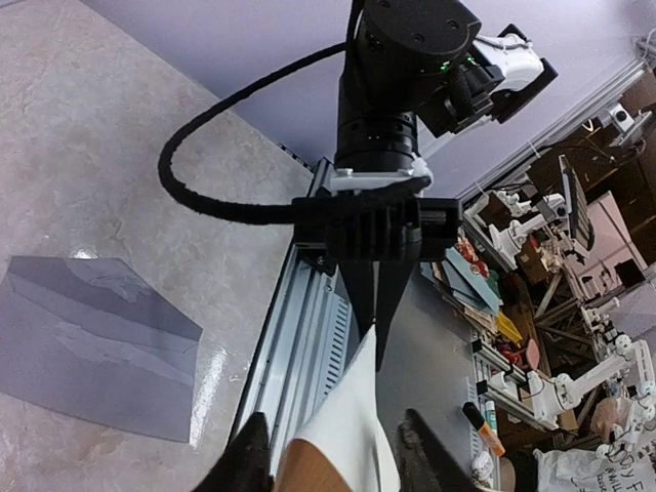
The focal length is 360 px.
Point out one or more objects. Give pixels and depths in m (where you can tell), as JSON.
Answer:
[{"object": "grey envelope", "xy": [97, 343], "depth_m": 0.288}, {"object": "letter", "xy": [354, 431]}]

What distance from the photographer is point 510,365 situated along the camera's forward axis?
831mm

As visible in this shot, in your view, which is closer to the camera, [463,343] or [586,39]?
[586,39]

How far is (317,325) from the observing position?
1.661ft

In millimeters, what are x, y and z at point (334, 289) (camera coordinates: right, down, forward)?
(9, 68, 573)

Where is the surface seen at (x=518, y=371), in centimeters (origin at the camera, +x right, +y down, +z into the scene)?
(51.6, 34.0, 85.9)

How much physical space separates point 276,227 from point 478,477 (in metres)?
0.579

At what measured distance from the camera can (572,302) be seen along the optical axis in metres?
3.092

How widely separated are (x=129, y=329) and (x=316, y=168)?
1.773 ft

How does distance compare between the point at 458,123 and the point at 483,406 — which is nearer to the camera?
the point at 458,123

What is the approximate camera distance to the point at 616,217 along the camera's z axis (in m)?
3.405

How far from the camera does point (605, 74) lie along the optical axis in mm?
538

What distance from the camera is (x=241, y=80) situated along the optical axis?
2.239 feet

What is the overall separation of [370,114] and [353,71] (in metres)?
0.030

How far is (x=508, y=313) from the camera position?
3221 mm

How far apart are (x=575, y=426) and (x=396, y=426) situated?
2.662 m

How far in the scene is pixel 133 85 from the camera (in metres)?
0.500

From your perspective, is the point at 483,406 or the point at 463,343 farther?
the point at 463,343
